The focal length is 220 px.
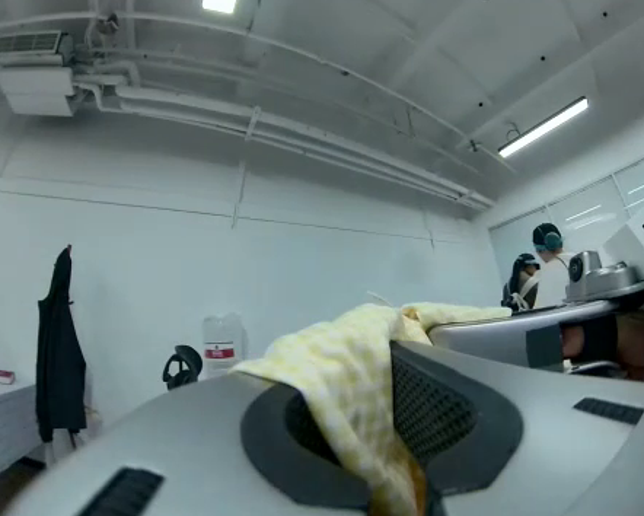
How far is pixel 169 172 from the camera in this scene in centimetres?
166.9

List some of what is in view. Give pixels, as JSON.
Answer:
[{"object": "fabric", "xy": [346, 410]}]

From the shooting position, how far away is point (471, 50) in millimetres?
1368

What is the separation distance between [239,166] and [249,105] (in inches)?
29.99

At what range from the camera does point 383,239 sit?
2356 mm

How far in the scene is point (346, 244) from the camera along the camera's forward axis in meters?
2.152

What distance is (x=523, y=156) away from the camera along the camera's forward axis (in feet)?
7.534

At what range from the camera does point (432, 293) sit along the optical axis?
240.5 centimetres

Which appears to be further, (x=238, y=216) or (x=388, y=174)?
(x=388, y=174)

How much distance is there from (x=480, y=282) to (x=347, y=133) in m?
2.940

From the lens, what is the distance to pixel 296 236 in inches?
77.99

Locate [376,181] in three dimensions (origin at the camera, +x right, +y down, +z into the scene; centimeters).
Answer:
(66.8, -96.3, 258.5)

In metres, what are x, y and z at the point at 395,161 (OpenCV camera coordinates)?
(0.703, -0.956, 1.941)

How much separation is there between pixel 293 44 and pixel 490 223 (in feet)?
12.206

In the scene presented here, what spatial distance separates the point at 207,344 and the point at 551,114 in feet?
15.230

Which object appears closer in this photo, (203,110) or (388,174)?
(203,110)

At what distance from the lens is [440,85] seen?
6.165 ft
